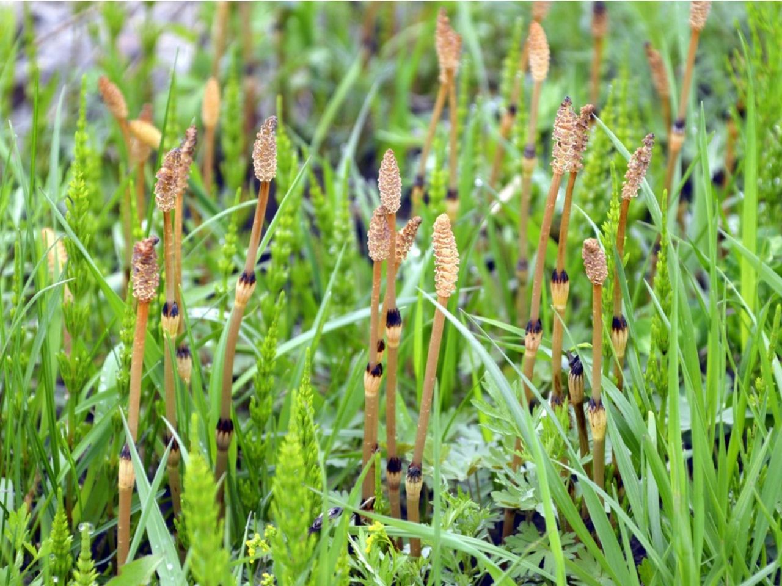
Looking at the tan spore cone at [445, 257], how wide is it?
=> 0.008 m
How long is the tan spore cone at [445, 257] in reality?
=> 0.029 m
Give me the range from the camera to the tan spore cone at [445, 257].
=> 0.475 m
